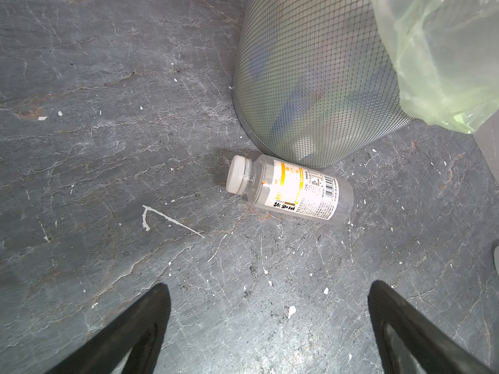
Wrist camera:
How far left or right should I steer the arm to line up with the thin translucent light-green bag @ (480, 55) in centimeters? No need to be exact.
11 cm to the right
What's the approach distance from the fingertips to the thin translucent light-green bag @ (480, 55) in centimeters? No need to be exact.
6 cm
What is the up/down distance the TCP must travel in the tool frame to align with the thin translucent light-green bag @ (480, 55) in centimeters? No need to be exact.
9 cm up
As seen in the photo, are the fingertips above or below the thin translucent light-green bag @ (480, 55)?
below
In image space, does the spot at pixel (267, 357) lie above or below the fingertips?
below
